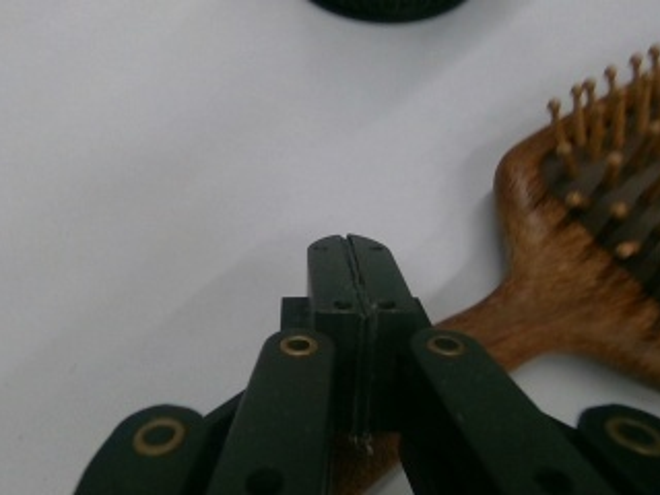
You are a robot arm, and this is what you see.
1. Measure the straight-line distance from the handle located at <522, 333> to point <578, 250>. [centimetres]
2.2 centimetres.
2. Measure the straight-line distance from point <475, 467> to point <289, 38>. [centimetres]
16.4 centimetres.
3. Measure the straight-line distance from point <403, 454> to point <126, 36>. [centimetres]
17.7 centimetres.
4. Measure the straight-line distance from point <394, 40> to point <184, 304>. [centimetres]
12.6 centimetres.
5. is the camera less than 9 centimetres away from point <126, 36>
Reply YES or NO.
NO.
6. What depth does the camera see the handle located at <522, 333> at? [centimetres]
9.2 centimetres.
